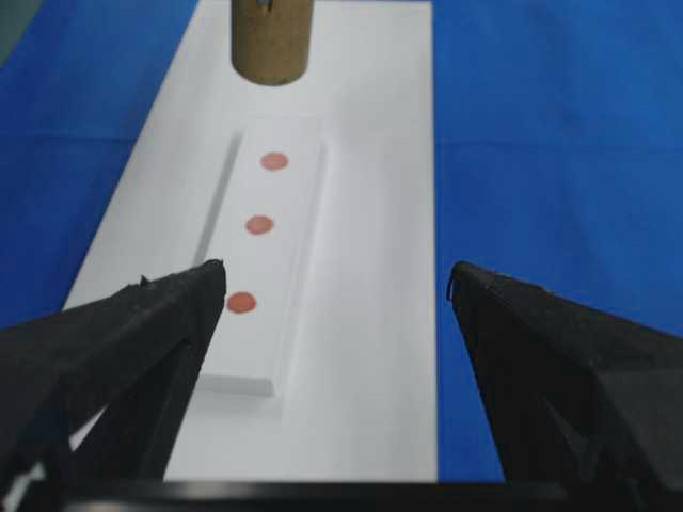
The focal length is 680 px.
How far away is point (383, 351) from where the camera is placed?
1.282 feet

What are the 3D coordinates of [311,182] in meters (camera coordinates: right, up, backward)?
(-0.012, 0.048, -0.463)

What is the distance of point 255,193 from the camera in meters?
0.458

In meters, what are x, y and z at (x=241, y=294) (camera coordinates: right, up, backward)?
(-0.051, -0.024, -0.399)

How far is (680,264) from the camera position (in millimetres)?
430

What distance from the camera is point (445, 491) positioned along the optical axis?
3.23 inches

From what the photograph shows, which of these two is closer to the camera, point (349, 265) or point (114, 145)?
point (349, 265)

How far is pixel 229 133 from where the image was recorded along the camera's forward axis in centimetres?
52.7

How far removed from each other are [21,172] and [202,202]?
0.475 ft

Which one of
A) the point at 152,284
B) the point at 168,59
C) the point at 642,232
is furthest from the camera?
the point at 168,59

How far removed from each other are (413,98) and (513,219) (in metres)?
0.148

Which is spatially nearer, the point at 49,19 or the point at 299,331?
the point at 299,331

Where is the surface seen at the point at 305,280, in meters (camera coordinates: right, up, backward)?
(-0.015, -0.017, -0.428)

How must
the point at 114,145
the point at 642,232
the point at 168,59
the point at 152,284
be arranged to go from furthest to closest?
the point at 168,59
the point at 114,145
the point at 642,232
the point at 152,284

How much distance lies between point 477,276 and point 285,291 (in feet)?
0.855

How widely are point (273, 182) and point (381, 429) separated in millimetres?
188

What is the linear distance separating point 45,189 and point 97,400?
0.432m

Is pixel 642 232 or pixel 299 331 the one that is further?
pixel 642 232

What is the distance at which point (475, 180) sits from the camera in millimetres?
486

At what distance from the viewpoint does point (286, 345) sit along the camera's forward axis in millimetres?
386

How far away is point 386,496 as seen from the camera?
0.080 m

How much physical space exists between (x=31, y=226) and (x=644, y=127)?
45.7 centimetres

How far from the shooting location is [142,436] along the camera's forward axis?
129mm
